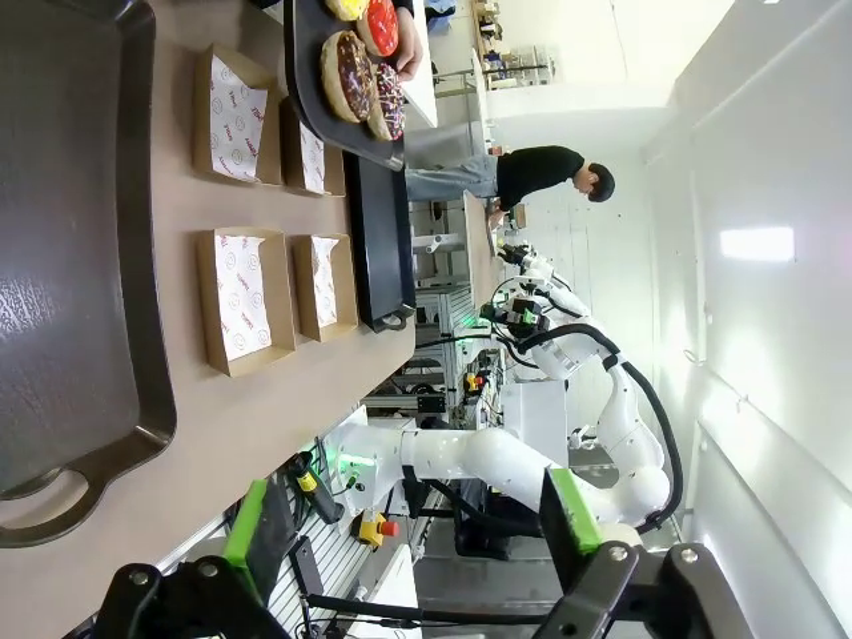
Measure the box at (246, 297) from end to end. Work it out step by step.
Physical size ≈ 15.8 cm
Endpoints: (240, 227), (253, 371)
Size in the image = √((253 − 240)² + (371 − 227)²) = 145 px
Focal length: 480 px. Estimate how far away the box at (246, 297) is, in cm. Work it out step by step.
Depth = focal length × physical size ÷ size in the image = 480 × 15.8 ÷ 145 = 52.3 cm
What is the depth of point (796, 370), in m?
2.16
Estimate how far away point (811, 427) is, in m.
1.97
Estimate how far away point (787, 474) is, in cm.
216.8
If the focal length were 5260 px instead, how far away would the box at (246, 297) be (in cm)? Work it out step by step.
Depth = focal length × physical size ÷ size in the image = 5260 × 15.8 ÷ 145 = 573.2 cm
